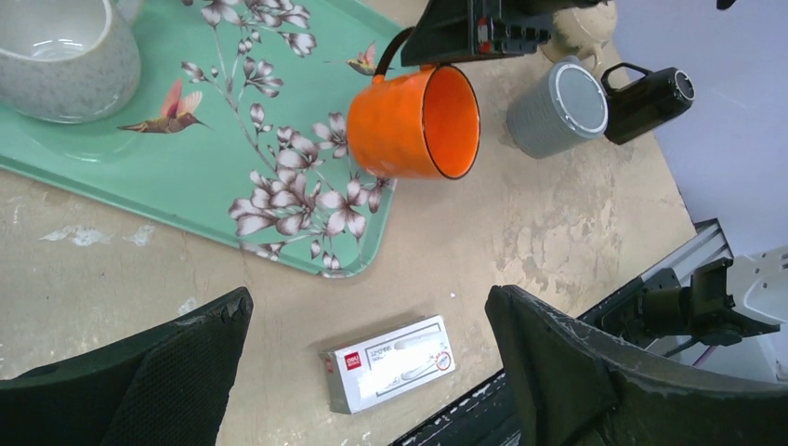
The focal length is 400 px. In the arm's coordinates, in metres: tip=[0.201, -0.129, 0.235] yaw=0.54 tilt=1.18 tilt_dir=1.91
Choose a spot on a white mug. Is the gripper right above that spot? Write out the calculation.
White mug: at (97, 70)
Where the gripper would land: (273, 325)
Gap right in the picture ≈ -0.141 m
Gap up in the picture ≈ 0.151 m
Picture right, in the arm's axes = (cos(yaw), sin(yaw)) = (cos(0.54), sin(0.54)) = (0.858, 0.514)
Picture up, in the arm's axes = (-sin(yaw), cos(yaw)) = (-0.514, 0.858)
Move = gap right × picture right + gap up × picture up = -0.141 × (0.858, 0.514) + 0.151 × (-0.514, 0.858) = (-0.199, 0.057) m
Target = tip + move = (0.201, -0.129) + (-0.199, 0.057) = (0.002, -0.072) m
Length of the move = √((-0.199)² + 0.057²) = 0.207 m
Lined up (within 0.02 m)? 0.207 ≥ 0.02, so no
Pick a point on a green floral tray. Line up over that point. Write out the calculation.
Green floral tray: at (220, 158)
Where the gripper would land: (273, 325)
Gap right in the picture ≈ -0.061 m
Gap up in the picture ≈ 0.140 m
Picture right, in the arm's axes = (cos(yaw), sin(yaw)) = (cos(0.54), sin(0.54)) = (0.858, 0.514)
Picture up, in the arm's axes = (-sin(yaw), cos(yaw)) = (-0.514, 0.858)
Move = gap right × picture right + gap up × picture up = -0.061 × (0.858, 0.514) + 0.140 × (-0.514, 0.858) = (-0.124, 0.089) m
Target = tip + move = (0.201, -0.129) + (-0.124, 0.089) = (0.077, -0.040) m
Length of the move = √((-0.124)² + 0.089²) = 0.153 m
Lined up before moving (within 0.02 m)? 0.153 ≥ 0.02, so no
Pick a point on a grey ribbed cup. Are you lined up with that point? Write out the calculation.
Grey ribbed cup: at (557, 116)
Where the gripper would land: (273, 325)
Gap right in the picture ≈ 0.285 m
Gap up in the picture ≈ 0.243 m
Picture right, in the arm's axes = (cos(yaw), sin(yaw)) = (cos(0.54), sin(0.54)) = (0.858, 0.514)
Picture up, in the arm's axes = (-sin(yaw), cos(yaw)) = (-0.514, 0.858)
Move = gap right × picture right + gap up × picture up = 0.285 × (0.858, 0.514) + 0.243 × (-0.514, 0.858) = (0.120, 0.355) m
Target = tip + move = (0.201, -0.129) + (0.120, 0.355) = (0.321, 0.226) m
Length of the move = √(0.120² + 0.355²) = 0.375 m
Lined up (within 0.02 m)? 0.375 ≥ 0.02, so no
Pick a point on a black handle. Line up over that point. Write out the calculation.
Black handle: at (400, 37)
Where the gripper would land: (273, 325)
Gap right in the picture ≈ 0.059 m
Gap up in the picture ≈ 0.226 m
Picture right, in the arm's axes = (cos(yaw), sin(yaw)) = (cos(0.54), sin(0.54)) = (0.858, 0.514)
Picture up, in the arm's axes = (-sin(yaw), cos(yaw)) = (-0.514, 0.858)
Move = gap right × picture right + gap up × picture up = 0.059 × (0.858, 0.514) + 0.226 × (-0.514, 0.858) = (-0.066, 0.224) m
Target = tip + move = (0.201, -0.129) + (-0.066, 0.224) = (0.135, 0.095) m
Length of the move = √((-0.066)² + 0.224²) = 0.234 m
Lined up before moving (within 0.02 m)? 0.234 ≥ 0.02, so no
